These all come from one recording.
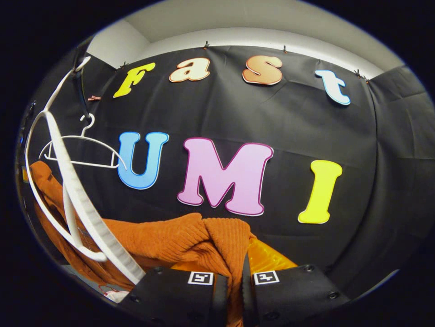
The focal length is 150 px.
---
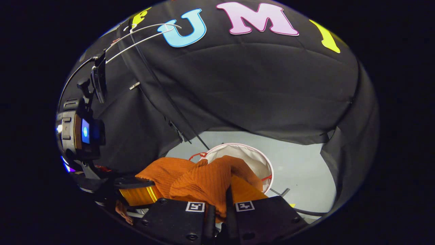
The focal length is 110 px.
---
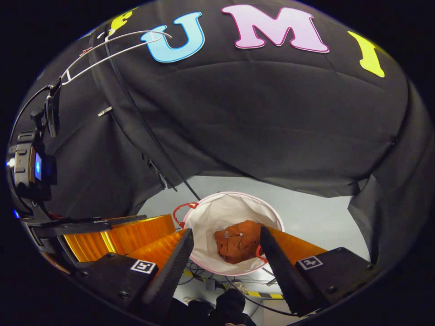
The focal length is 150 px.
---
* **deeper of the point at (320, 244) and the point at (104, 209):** The point at (104, 209)
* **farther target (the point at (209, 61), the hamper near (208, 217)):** The hamper near (208, 217)
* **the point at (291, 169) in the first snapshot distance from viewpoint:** 47.7 cm
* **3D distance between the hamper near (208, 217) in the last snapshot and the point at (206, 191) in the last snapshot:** 53.6 cm
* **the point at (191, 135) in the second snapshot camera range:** 128.0 cm
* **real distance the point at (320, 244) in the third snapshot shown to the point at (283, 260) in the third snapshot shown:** 90.8 cm
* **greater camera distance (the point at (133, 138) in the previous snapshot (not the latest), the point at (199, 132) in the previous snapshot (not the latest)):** The point at (199, 132) in the previous snapshot (not the latest)
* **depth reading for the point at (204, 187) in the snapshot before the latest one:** 8.9 cm
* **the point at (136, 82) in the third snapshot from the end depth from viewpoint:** 65.9 cm
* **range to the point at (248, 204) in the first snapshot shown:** 50.1 cm
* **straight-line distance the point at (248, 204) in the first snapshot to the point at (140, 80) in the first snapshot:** 97.9 cm
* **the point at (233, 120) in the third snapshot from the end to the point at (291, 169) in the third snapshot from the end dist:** 30.5 cm
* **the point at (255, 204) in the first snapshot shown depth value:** 49.6 cm
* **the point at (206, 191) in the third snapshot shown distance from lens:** 115.8 cm
